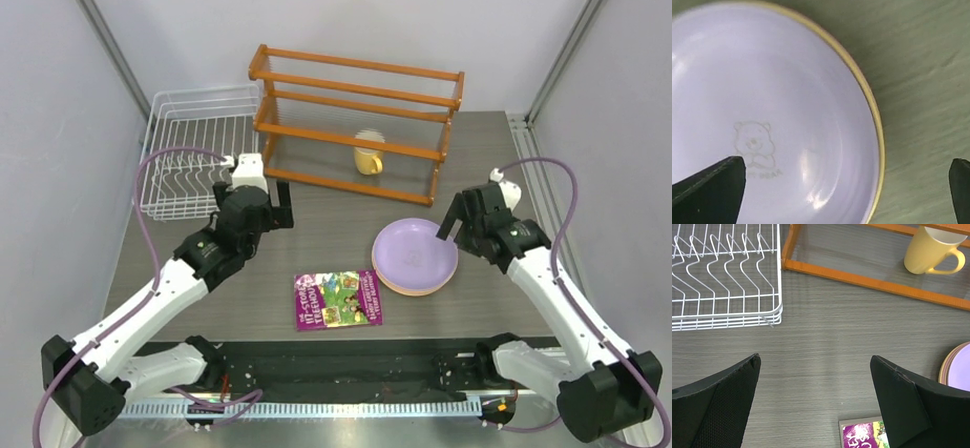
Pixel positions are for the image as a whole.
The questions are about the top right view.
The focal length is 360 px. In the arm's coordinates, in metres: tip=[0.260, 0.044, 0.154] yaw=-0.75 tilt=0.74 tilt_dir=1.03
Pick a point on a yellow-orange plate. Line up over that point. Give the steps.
Yellow-orange plate: pixel (878, 126)
Going straight down, the gripper lands at: (872, 132)
Error right in the image ≈ 0.004 m
Error up in the image ≈ 0.003 m
Image right, in the arm's axes = (cos(yaw), sin(yaw)) = (cos(-0.75), sin(-0.75)) = (0.732, -0.682)
Image up, in the arm's axes = (-sin(yaw), cos(yaw)) = (0.682, 0.732)
Move = error right * image right + error up * image up = 0.004 * (0.732, -0.682) + 0.003 * (0.682, 0.732) = (0.005, -0.001) m
Goal = tip + move = (0.260, 0.044) + (0.005, -0.001) = (0.265, 0.043) m
Distance to move = sqrt(0.005^2 + (-0.001)^2) = 0.005 m
Lined up before moving (within 0.02 m)? 0.005 < 0.02, so yes
